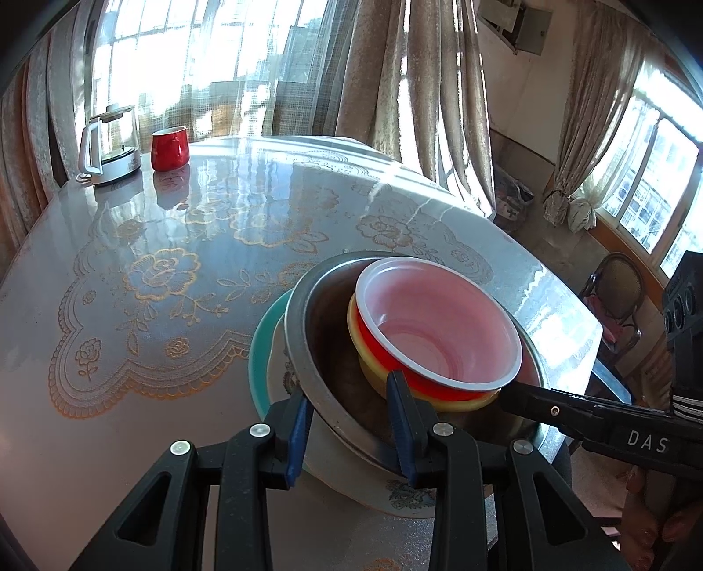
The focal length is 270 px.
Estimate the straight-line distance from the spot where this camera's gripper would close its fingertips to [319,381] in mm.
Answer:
23

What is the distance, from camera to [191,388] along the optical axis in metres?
0.17

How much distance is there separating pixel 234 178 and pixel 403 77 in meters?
0.79

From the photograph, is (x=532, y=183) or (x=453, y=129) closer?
(x=453, y=129)

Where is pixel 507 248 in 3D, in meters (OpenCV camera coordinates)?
(0.313, -0.114, 0.458)

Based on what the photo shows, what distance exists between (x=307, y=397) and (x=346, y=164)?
0.60 m

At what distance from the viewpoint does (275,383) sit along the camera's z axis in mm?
145

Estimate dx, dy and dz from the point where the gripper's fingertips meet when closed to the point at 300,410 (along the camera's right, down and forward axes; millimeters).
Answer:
(-18, 4, -35)

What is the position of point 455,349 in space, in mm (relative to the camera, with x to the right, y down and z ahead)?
(77, 32, 183)

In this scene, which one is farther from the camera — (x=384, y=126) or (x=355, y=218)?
(x=384, y=126)

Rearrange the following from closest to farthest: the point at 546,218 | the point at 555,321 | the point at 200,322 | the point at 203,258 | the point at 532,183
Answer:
1. the point at 200,322
2. the point at 203,258
3. the point at 555,321
4. the point at 546,218
5. the point at 532,183

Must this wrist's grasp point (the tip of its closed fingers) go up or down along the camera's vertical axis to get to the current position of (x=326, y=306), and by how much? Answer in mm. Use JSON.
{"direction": "up", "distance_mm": 34}

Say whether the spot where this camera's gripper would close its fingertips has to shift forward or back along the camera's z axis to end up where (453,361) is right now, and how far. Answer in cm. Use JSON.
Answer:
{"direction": "forward", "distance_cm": 4.8}

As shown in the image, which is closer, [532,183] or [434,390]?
[434,390]

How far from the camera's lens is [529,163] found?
1.61 meters

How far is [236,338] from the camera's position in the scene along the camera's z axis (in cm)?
20.5

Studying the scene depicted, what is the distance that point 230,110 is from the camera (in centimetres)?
74.0

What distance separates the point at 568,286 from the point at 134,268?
7.787 feet

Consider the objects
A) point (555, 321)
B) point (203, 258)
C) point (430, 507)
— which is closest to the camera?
point (430, 507)

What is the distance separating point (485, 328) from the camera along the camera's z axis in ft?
0.57

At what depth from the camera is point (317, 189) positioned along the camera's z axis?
0.44 m

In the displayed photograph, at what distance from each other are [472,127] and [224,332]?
147.8cm

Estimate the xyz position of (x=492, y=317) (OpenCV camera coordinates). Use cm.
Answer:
(10.1, 0.8, 17.2)

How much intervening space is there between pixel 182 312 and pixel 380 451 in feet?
0.67

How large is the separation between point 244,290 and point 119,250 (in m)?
0.20

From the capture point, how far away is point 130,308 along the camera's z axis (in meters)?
0.20

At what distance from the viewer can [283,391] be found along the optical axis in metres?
0.14
